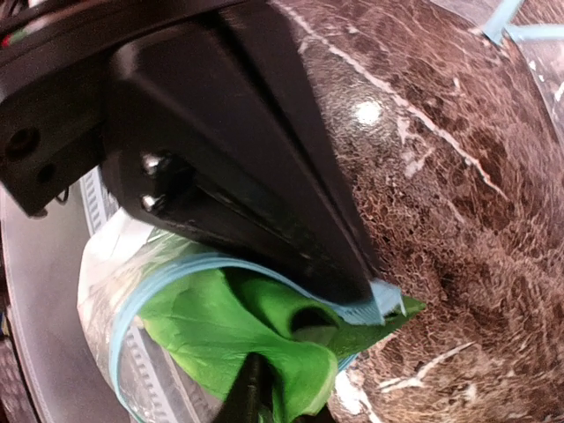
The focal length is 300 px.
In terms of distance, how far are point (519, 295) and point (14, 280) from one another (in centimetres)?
72.1

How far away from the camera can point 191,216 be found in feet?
0.287

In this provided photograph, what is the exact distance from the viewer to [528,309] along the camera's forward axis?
142 mm

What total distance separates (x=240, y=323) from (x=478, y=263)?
15.9 centimetres

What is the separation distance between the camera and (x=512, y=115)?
0.157 meters

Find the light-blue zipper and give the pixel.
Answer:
(176, 273)

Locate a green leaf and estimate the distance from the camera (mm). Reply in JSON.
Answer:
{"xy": [229, 326], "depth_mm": 92}

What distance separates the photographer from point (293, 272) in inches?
3.38

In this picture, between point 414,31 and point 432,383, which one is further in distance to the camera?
point 414,31

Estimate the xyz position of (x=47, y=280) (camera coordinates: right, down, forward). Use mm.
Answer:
(-340, 103, 357)

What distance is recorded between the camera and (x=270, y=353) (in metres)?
0.083

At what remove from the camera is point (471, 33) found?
0.170 meters

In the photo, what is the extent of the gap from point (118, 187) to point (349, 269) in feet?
0.229

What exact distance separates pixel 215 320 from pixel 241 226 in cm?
3.4

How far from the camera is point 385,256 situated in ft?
0.615

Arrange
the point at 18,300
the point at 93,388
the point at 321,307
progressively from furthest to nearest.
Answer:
1. the point at 18,300
2. the point at 93,388
3. the point at 321,307

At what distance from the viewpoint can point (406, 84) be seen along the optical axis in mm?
190

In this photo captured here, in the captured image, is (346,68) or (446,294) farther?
(346,68)

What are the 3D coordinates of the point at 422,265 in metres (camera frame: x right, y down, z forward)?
(0.096, 0.035, 0.177)
